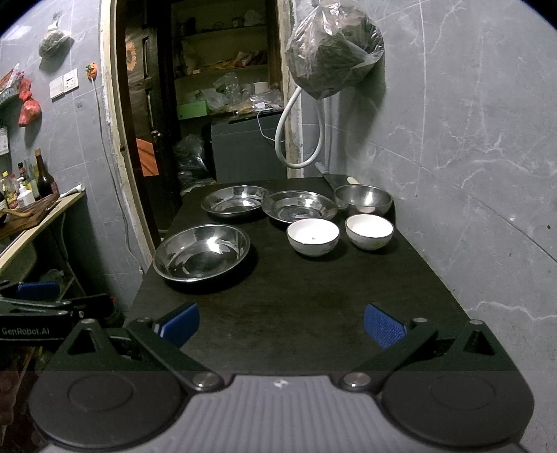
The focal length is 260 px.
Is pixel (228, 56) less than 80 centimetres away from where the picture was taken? nope
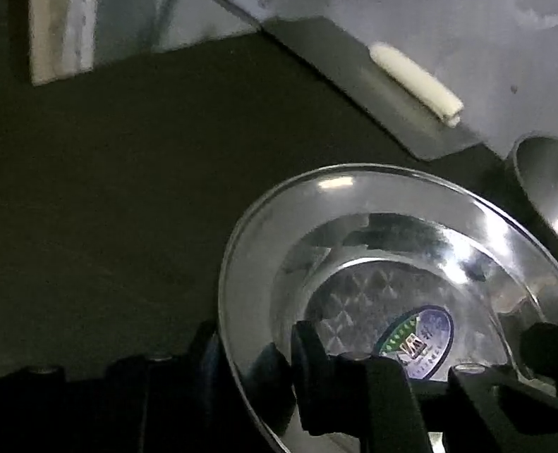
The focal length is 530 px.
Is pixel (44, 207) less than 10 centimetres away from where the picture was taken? nope
